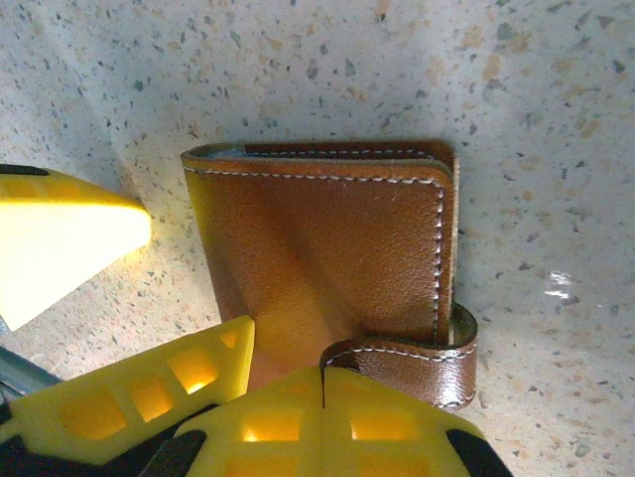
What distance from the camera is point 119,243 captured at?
0.15 meters

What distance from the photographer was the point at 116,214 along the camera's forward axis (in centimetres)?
13.9

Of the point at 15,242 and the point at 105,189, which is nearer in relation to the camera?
the point at 15,242

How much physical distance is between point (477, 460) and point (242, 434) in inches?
1.52

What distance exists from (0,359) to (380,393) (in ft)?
1.18

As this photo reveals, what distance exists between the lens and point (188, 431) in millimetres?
63

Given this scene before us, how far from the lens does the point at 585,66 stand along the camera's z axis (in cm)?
7.1

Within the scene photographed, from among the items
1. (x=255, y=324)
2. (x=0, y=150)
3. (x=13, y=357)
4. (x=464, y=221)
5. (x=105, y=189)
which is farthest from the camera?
(x=13, y=357)

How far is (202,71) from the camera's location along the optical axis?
10.9 cm

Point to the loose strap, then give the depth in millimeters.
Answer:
(422,363), 91 millimeters

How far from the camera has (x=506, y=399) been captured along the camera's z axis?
10.7cm

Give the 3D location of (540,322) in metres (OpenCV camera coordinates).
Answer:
(0.054, 0.019, 0.094)

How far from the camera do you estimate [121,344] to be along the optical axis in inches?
7.89

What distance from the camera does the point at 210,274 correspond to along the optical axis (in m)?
0.12

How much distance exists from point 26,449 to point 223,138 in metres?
0.09

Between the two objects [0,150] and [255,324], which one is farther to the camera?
[0,150]

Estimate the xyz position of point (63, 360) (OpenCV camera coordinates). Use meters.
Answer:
(-0.163, 0.075, 0.246)

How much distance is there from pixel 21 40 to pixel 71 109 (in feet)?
0.10
